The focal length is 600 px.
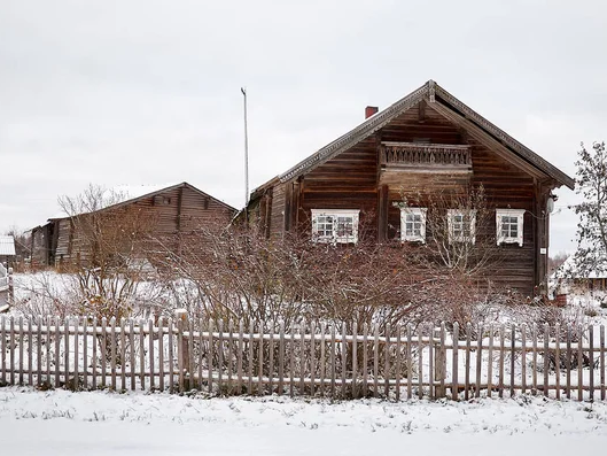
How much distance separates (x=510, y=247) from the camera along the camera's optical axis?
20.4 m

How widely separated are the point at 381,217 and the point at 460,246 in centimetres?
270

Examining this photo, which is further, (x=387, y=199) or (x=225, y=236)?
(x=387, y=199)

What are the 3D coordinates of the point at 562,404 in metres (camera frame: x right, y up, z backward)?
(3.44, -2.34, -7.89)

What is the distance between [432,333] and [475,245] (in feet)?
39.9

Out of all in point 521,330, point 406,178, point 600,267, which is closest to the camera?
point 521,330

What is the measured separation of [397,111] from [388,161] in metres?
1.65

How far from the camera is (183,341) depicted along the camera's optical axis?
331 inches

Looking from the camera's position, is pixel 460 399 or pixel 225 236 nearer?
pixel 460 399

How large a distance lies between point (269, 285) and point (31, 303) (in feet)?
20.2

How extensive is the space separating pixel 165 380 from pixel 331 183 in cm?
1195

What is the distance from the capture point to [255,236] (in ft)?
31.7

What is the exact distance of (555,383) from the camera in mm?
8187

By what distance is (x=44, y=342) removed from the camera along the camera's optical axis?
10.2 metres

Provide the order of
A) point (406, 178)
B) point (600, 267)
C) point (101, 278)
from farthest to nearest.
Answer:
point (600, 267)
point (406, 178)
point (101, 278)

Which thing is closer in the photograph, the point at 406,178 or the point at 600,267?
the point at 406,178

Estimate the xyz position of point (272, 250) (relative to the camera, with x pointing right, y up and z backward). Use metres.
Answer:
(-0.48, -0.35, -9.28)

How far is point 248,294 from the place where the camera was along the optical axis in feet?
30.2

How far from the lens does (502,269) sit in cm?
2025

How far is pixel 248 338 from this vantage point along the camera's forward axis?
830 centimetres

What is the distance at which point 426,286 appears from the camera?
9.77 meters

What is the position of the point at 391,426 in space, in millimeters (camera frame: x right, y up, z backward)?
(1034, -2322, -6996)

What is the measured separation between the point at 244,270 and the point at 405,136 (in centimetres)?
1228
